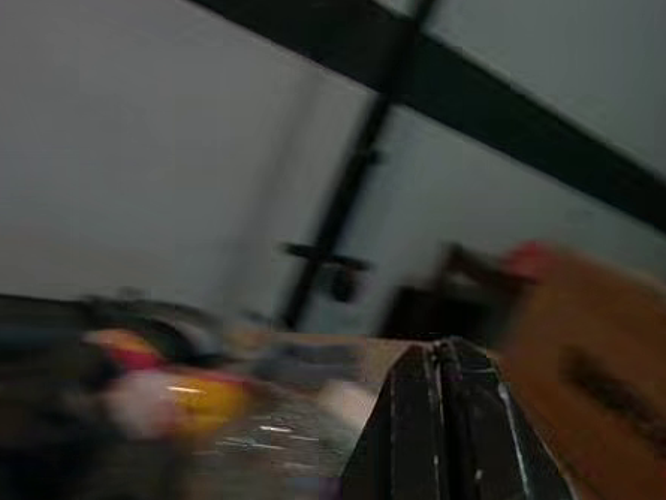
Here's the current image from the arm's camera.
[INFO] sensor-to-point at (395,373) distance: 95 millimetres.
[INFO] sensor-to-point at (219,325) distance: 509 millimetres.
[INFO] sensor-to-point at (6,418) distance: 242 millimetres.
